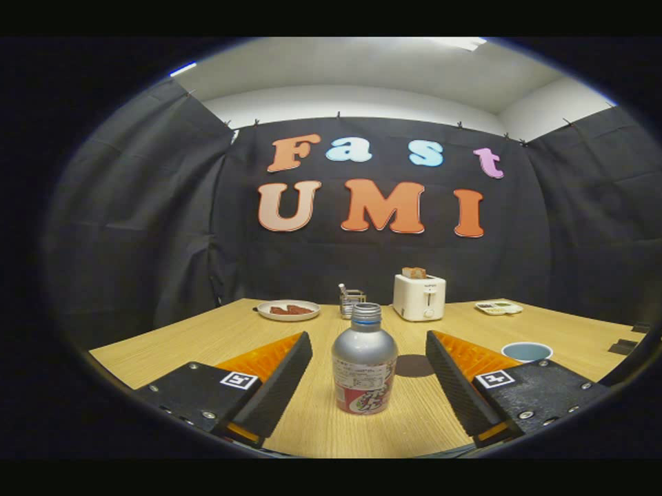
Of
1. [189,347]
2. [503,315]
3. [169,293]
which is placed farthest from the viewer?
[169,293]

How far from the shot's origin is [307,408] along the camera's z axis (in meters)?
0.199

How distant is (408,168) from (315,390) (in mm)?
841

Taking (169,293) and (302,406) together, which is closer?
(302,406)

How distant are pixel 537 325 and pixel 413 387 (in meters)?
0.458

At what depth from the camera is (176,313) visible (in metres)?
0.705

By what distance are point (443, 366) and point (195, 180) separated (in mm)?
996

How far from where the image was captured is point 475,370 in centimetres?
6.9

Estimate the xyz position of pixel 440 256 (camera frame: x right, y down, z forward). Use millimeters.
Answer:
(387, 33, 737)

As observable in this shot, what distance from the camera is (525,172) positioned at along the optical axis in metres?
0.701

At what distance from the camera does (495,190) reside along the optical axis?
71.9 cm

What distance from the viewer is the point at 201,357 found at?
1.015 feet

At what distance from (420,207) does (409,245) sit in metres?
0.165

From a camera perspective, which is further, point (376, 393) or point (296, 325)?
point (296, 325)

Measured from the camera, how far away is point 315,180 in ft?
2.708

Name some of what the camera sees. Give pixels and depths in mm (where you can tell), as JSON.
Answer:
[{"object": "blue cup", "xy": [526, 350]}, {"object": "upright metal bottle", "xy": [365, 368], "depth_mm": 172}, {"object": "wooden counter", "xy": [192, 344], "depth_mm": 359}]

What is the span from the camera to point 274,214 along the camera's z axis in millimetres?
840

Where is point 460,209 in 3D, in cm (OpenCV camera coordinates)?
(47.8, -17.1, 73.6)
